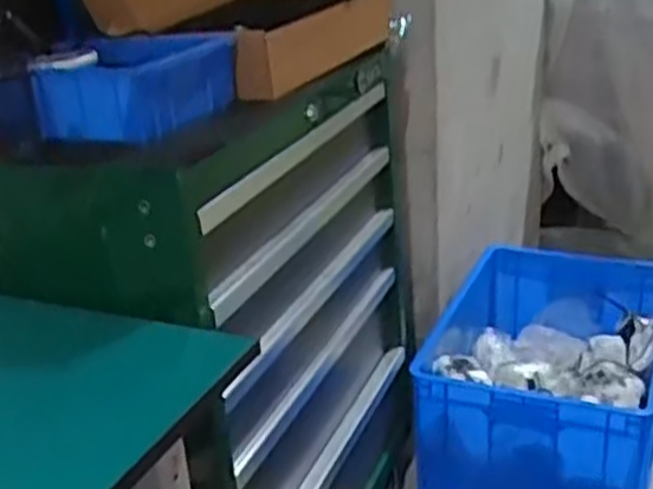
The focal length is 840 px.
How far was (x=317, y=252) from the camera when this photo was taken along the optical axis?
1.42 meters

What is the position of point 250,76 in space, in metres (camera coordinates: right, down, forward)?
(-0.098, -0.216, 1.071)

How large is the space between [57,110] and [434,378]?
0.86 m

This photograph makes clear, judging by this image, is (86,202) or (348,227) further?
(348,227)

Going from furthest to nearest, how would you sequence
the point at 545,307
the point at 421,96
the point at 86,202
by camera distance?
1. the point at 545,307
2. the point at 421,96
3. the point at 86,202

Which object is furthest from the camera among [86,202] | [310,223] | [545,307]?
[545,307]

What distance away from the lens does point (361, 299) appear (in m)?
1.55

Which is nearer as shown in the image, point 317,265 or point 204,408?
point 204,408

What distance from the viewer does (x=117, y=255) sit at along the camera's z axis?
84.3 centimetres

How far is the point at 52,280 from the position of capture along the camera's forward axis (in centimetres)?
88.6

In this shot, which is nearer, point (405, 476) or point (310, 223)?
point (310, 223)

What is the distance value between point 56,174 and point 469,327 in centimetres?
130.5

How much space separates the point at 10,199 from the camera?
872 mm

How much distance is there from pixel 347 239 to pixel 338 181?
129 mm

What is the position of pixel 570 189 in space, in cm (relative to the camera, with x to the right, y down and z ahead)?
(75.3, -17.0, 263.3)

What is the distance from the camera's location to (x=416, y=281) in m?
1.84

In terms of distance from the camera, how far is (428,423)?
61.20 inches

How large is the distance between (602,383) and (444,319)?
39.5 centimetres

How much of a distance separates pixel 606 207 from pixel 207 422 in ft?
6.89

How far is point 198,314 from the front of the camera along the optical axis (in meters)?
0.84

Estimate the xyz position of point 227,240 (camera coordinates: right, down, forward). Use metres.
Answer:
(-0.160, -0.007, 1.355)

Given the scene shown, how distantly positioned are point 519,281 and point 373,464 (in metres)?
0.63

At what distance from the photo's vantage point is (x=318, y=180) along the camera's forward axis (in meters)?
1.32
